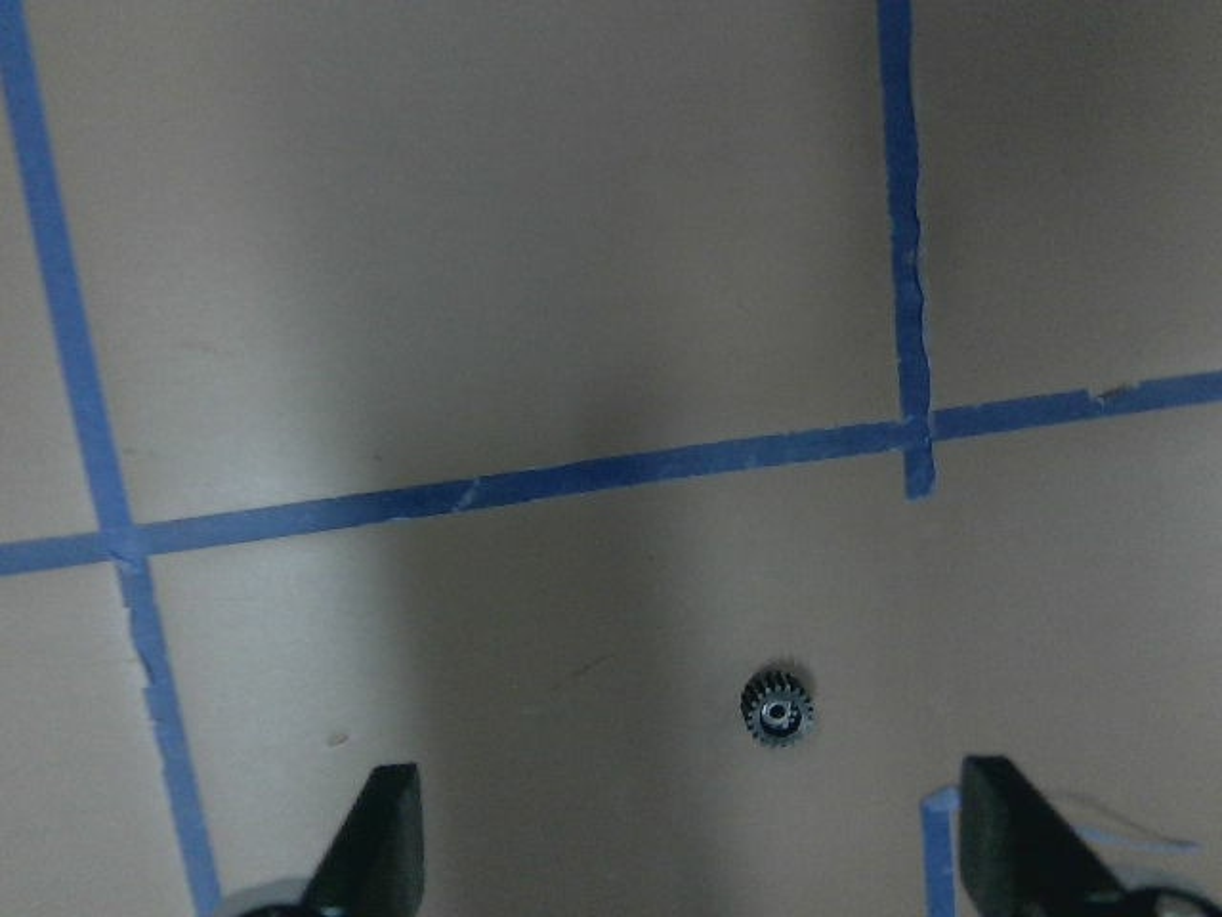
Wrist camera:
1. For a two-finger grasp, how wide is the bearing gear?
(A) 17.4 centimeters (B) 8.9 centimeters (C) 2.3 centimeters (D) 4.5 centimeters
(C)
